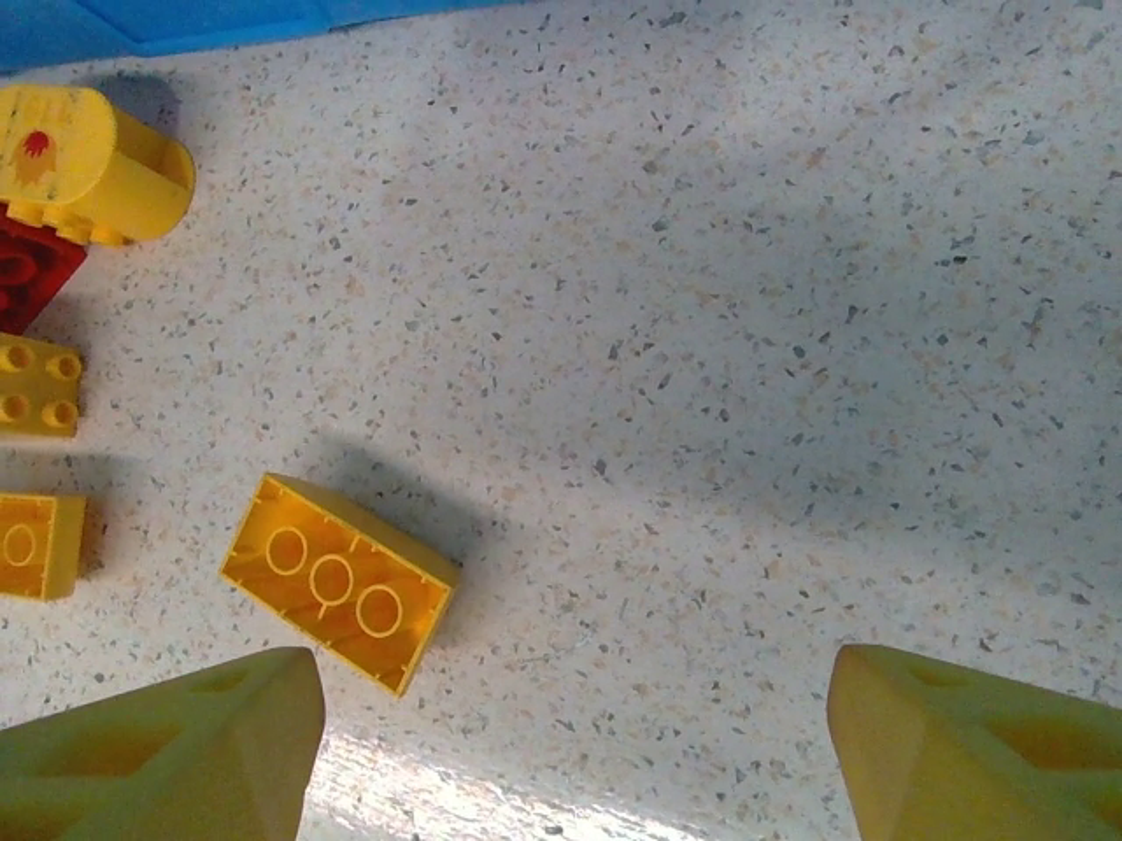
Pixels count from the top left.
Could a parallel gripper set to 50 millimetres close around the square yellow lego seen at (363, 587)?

Yep.

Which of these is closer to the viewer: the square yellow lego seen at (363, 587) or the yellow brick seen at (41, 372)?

The square yellow lego.

